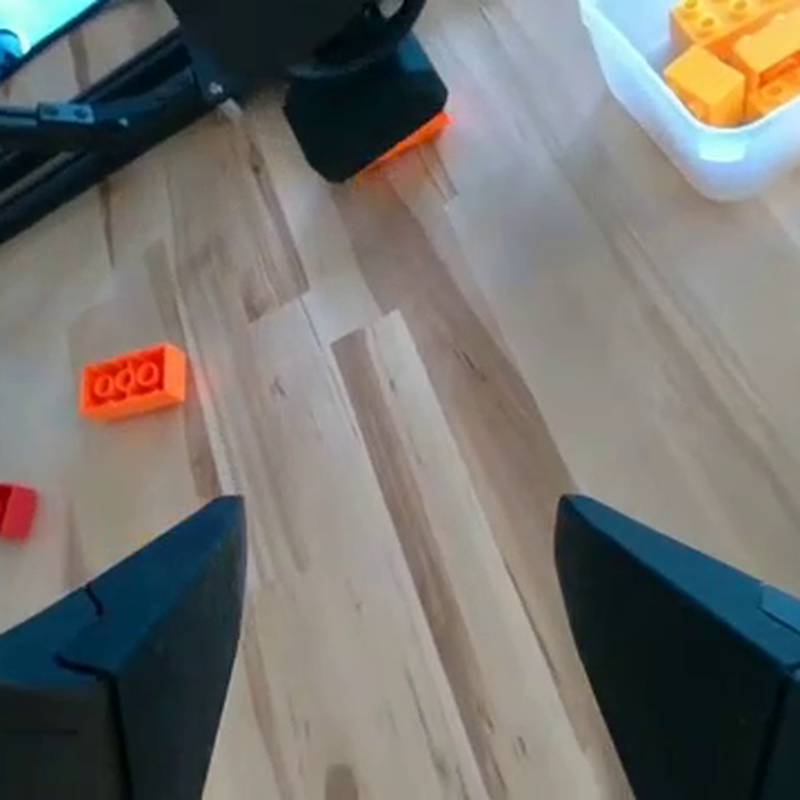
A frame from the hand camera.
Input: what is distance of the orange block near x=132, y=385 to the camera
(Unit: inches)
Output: Approximately 17.0 inches
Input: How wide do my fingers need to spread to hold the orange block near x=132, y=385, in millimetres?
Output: Approximately 38 millimetres
